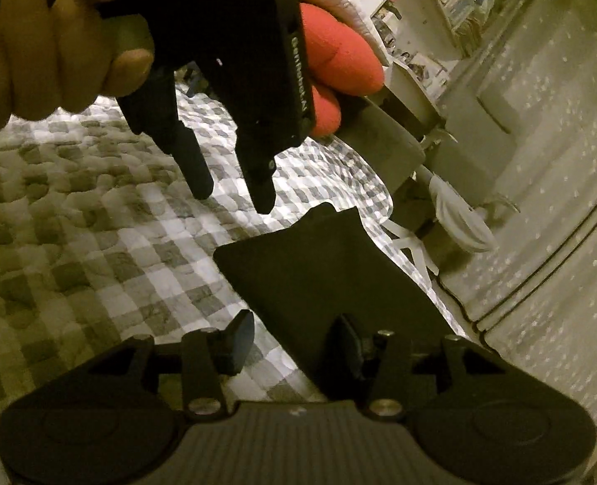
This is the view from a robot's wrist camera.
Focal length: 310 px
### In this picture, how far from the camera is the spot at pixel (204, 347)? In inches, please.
Somewhere near 3.3 inches.

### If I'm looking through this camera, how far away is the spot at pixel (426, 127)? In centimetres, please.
It's 156.8 centimetres away.

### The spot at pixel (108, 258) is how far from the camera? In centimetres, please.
Approximately 13.9 centimetres.

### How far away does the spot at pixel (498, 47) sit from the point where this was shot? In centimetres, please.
Approximately 141.6 centimetres.

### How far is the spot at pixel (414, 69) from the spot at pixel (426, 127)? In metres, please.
About 0.449 metres, straight-line.

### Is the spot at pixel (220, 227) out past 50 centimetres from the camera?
Nope.

